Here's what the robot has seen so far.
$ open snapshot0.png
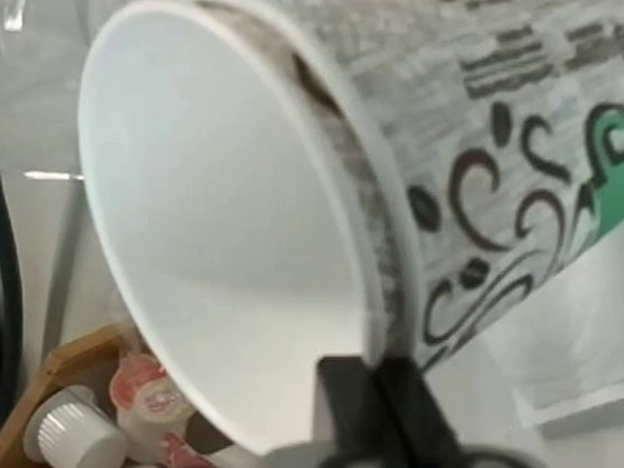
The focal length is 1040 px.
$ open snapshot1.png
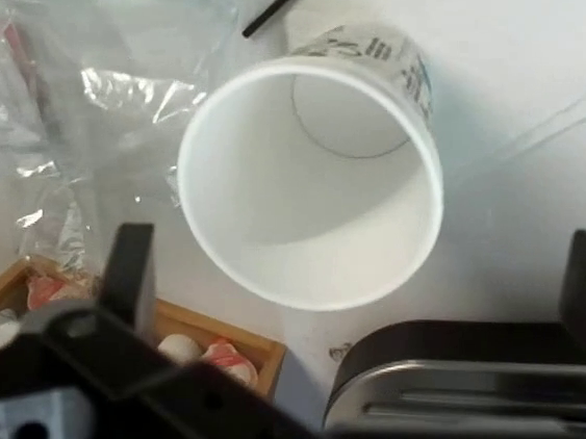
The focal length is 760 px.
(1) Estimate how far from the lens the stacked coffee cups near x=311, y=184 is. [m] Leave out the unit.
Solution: 0.350
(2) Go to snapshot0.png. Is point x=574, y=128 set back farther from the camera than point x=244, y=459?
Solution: No.
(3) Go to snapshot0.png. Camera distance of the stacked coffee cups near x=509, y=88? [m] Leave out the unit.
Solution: 0.177
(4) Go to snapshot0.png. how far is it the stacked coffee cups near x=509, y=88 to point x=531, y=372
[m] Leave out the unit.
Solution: 0.169
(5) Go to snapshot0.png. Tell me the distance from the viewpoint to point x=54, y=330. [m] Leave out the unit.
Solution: 0.468
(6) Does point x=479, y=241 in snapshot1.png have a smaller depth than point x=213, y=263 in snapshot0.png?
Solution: No.
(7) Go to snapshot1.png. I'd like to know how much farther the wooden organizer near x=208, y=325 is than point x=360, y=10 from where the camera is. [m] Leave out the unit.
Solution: 0.099
